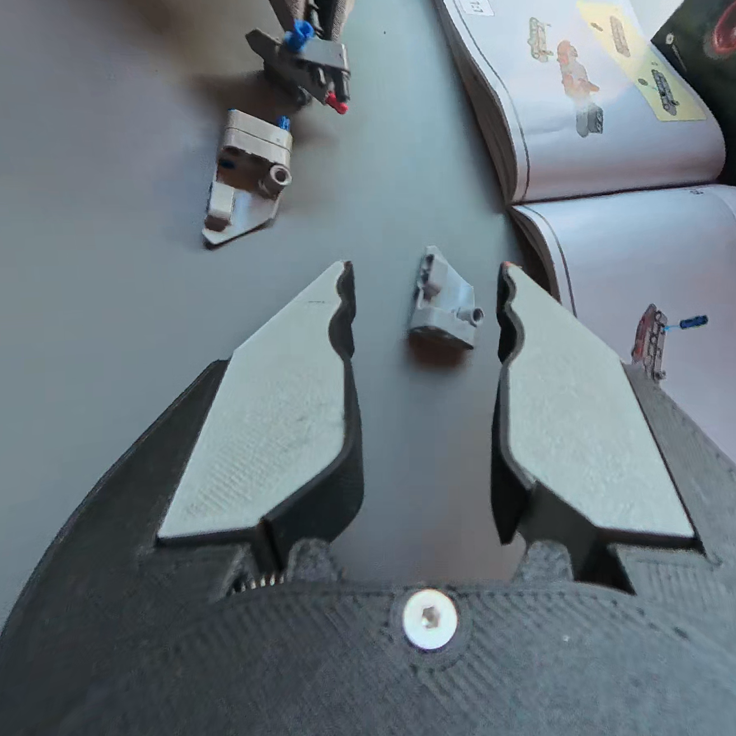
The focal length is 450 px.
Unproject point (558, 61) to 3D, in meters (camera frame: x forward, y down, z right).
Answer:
(0.191, -0.150, 0.092)

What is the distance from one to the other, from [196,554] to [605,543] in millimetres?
55

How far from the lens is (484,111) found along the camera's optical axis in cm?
18.5

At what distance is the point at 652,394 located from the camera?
0.263 feet

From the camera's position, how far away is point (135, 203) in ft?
0.532

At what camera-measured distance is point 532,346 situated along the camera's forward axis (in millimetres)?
94

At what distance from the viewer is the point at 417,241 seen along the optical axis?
0.176 m

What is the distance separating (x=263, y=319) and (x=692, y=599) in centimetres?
13.9

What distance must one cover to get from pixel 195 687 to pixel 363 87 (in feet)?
0.673

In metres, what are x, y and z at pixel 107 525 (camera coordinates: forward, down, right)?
(0.072, 0.021, -0.035)

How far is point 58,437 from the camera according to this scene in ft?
0.484

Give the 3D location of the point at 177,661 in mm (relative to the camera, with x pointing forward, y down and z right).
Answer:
(54, 29, -19)

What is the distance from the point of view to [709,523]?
6.1cm

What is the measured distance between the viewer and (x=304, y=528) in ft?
0.237

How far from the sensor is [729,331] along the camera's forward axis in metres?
0.186

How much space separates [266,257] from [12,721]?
13.4cm
